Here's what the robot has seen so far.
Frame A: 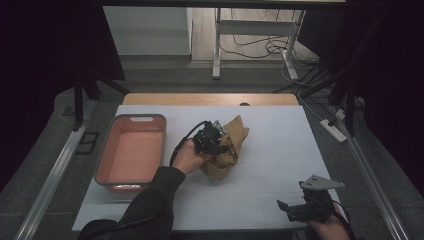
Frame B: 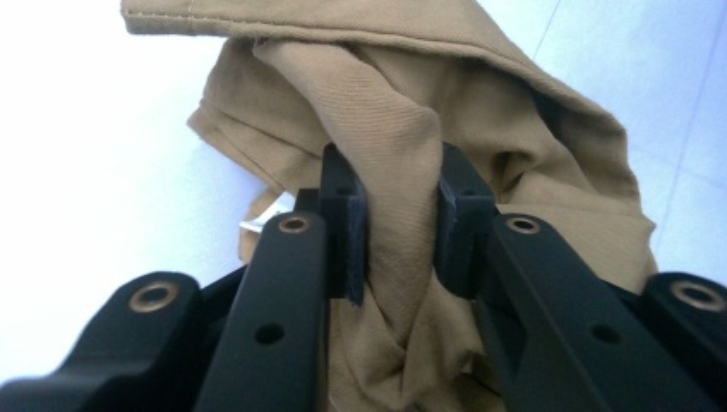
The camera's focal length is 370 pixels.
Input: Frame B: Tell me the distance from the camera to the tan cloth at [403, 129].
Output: About 0.09 meters
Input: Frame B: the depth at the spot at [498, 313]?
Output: About 0.08 meters
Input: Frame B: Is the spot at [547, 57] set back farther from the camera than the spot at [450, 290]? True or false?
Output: True
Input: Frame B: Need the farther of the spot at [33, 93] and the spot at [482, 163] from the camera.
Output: The spot at [33, 93]
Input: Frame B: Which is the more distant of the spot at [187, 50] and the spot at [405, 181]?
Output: The spot at [187, 50]
